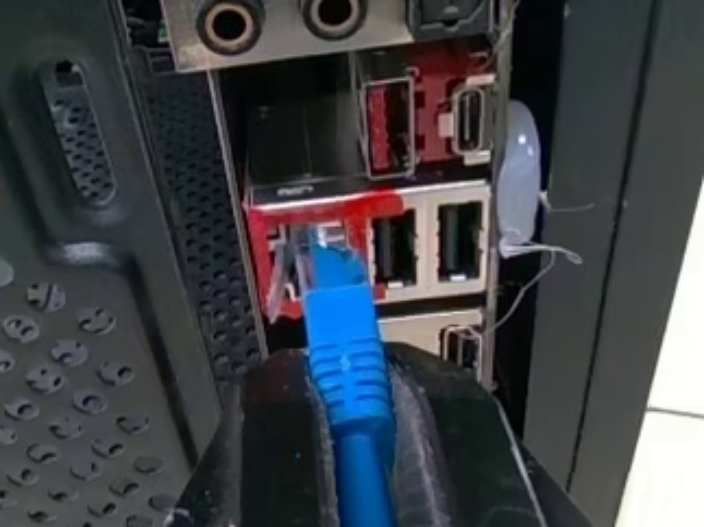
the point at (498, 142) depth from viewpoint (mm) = 110
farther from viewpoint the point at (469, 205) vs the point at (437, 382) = point at (469, 205)
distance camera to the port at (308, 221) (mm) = 109
